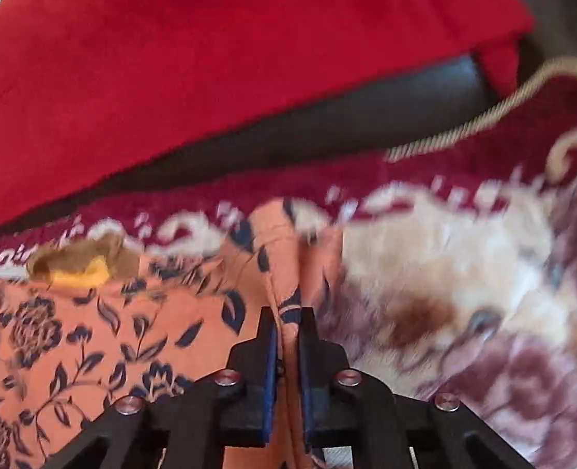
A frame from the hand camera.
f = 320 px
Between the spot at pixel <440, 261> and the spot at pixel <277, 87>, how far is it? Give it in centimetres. approx 26.2cm
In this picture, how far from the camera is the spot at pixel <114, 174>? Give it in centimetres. About 41.2cm from the camera.
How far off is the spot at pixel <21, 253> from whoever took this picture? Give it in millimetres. Approximately 361mm.
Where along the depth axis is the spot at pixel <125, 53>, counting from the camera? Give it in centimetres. Looks like 36.4cm.
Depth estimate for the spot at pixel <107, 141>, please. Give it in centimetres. Approximately 40.5cm.
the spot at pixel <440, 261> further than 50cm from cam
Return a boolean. false
